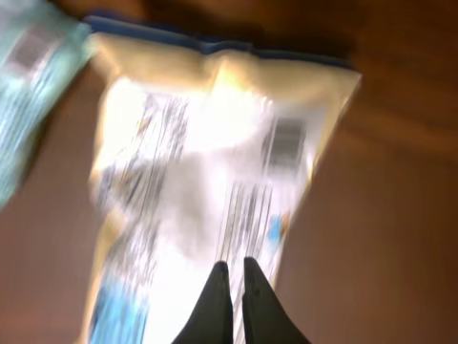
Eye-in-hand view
Before I go further, how long is the barcode at 34,47?
1.0 inches
